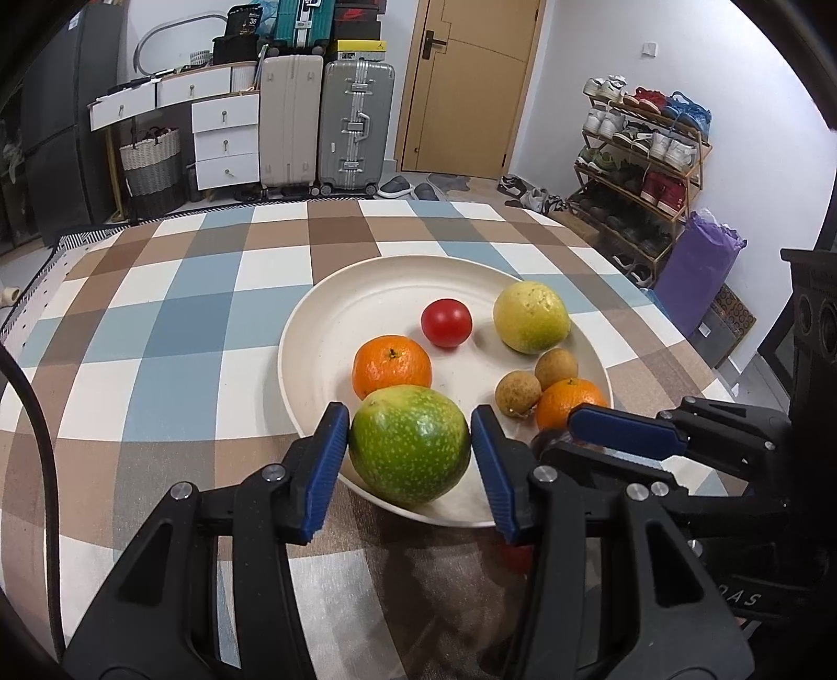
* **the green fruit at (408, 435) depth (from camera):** 4.2 inches.
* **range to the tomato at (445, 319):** 7.7 inches.
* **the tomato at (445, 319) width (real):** 1.2 inches.
